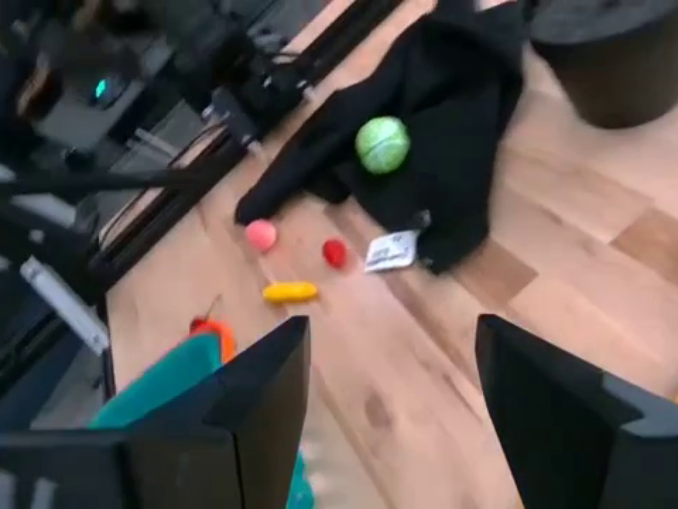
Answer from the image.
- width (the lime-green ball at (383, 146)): 5.4 centimeters
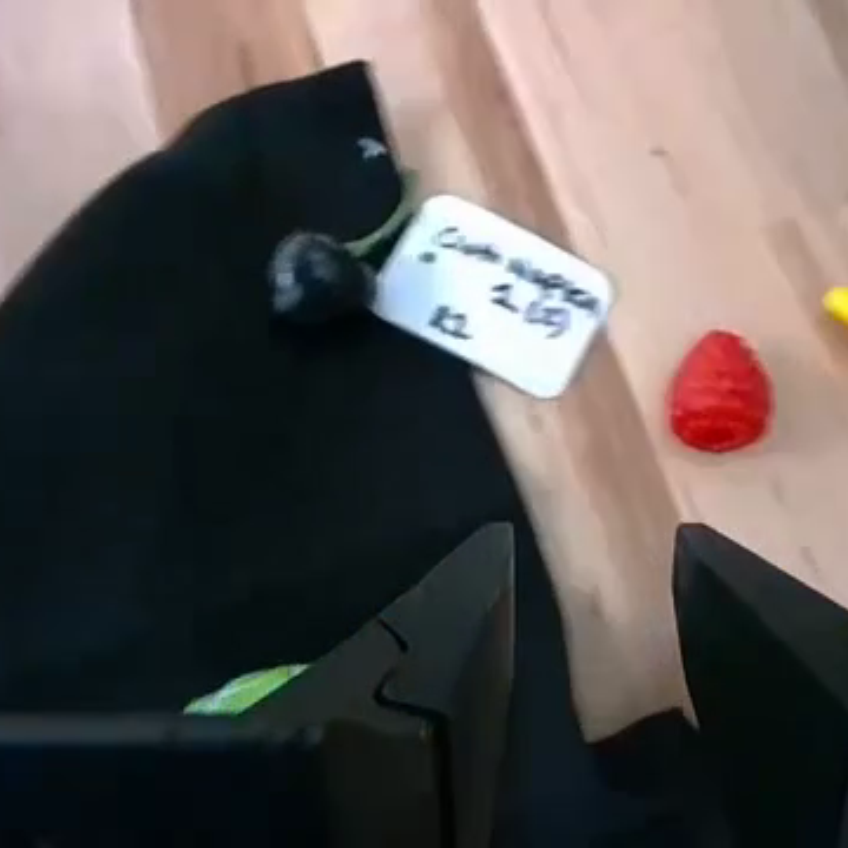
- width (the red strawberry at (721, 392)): 2.3 centimeters
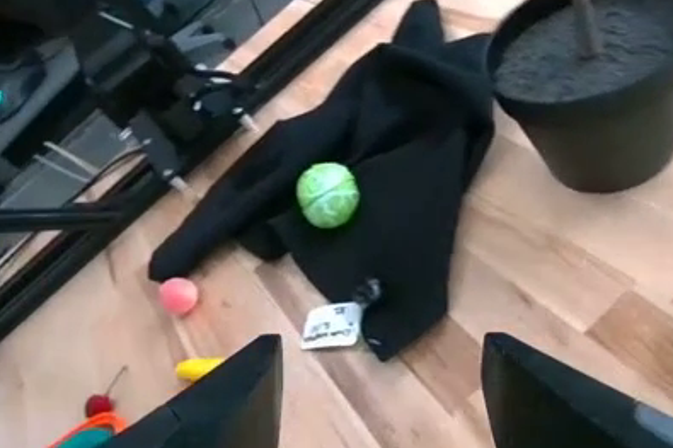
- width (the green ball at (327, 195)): 5.0 centimeters
